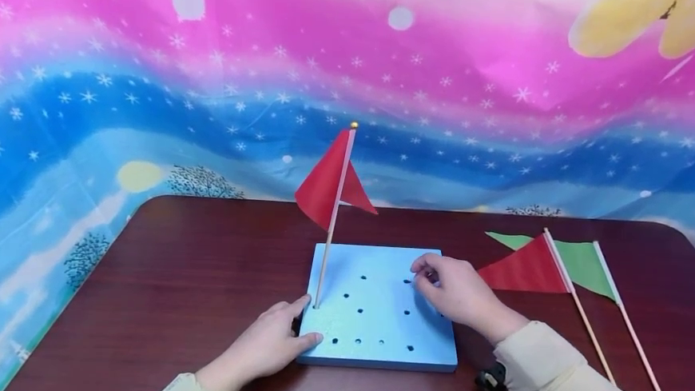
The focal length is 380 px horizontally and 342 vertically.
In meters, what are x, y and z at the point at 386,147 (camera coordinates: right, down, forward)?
(0.064, -0.086, 0.611)

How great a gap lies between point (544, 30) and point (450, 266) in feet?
1.027

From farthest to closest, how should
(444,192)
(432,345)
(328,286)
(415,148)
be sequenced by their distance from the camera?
1. (444,192)
2. (415,148)
3. (328,286)
4. (432,345)

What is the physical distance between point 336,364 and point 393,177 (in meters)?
0.346

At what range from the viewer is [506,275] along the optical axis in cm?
59.3

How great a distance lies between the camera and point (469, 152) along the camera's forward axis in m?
0.566

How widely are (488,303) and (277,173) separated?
0.390 meters

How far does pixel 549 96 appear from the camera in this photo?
462 millimetres

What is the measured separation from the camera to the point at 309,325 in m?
0.484

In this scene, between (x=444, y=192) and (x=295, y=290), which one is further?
(x=444, y=192)

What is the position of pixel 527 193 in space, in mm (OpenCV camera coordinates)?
(330, -5, 678)

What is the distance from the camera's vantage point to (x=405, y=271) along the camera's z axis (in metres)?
0.557

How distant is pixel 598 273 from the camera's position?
58.6 cm

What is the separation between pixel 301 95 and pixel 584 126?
39.9 centimetres

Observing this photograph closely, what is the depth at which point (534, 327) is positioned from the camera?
377 mm

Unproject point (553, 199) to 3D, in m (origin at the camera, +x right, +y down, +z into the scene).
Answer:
(0.382, 0.009, 0.684)

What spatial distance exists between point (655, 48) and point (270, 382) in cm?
61.7

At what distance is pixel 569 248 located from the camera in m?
0.629

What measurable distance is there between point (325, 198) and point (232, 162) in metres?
0.275

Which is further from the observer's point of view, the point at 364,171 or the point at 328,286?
the point at 364,171

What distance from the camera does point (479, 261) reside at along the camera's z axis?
24.53 inches

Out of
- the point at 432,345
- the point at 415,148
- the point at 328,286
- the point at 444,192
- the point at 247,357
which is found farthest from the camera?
the point at 444,192

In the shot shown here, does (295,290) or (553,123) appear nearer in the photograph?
(553,123)
